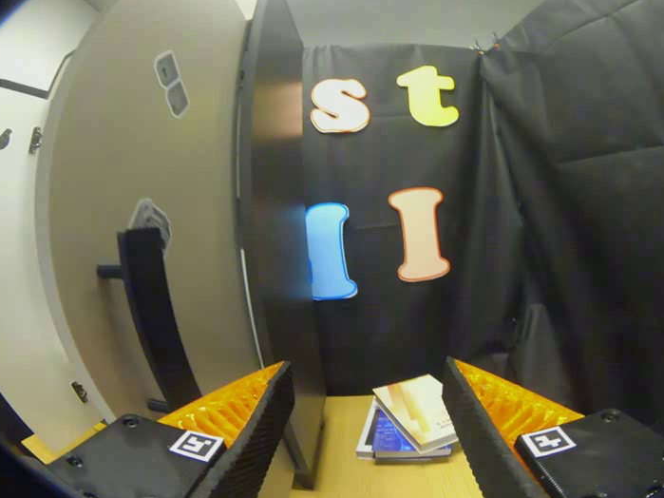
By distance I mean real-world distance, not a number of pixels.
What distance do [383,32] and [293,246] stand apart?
1.062 metres

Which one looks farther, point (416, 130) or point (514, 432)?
point (416, 130)

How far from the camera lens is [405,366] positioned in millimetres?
856

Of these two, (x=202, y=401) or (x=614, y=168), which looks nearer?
(x=202, y=401)

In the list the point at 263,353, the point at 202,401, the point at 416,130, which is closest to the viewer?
the point at 202,401

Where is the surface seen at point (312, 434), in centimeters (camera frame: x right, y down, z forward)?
(-4.9, 38.9, 46.4)

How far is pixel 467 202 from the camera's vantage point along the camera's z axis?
85.2cm

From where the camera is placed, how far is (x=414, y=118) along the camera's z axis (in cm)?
84.7

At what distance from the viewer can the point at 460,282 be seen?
856mm

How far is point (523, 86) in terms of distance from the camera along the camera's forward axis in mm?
614

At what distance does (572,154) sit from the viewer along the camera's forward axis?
0.489 m

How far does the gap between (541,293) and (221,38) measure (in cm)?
97.4

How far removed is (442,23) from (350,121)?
0.730 meters

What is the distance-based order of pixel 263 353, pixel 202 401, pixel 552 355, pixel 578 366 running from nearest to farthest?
pixel 202 401 < pixel 263 353 < pixel 578 366 < pixel 552 355

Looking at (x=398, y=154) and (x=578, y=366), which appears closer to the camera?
(x=578, y=366)

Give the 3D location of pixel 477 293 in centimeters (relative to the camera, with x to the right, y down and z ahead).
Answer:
(44.0, 15.7, 84.1)

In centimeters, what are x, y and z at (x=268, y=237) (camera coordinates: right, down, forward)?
(-8.1, -1.7, 37.9)

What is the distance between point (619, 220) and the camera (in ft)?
1.262

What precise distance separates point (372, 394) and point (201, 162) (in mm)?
889

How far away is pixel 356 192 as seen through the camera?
2.748 ft

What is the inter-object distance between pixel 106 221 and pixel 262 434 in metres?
0.156

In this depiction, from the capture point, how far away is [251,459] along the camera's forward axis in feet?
0.245

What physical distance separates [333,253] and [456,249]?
14.47 inches
